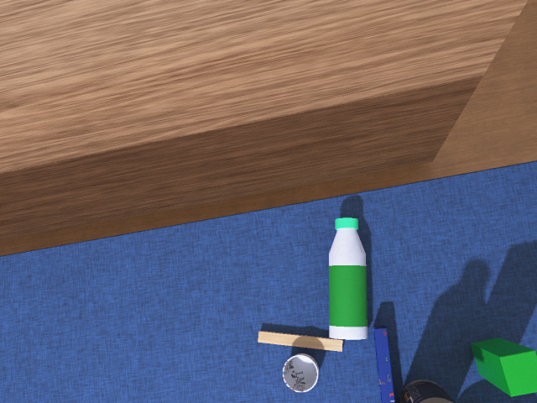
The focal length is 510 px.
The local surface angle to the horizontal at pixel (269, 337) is 1°.
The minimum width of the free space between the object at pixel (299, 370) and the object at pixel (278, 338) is 0.3 inches.
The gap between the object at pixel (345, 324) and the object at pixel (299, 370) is 1.4 inches.
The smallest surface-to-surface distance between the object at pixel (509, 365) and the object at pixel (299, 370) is 7.6 inches.
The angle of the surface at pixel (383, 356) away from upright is 90°.
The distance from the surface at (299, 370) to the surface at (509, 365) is 10.4 inches.
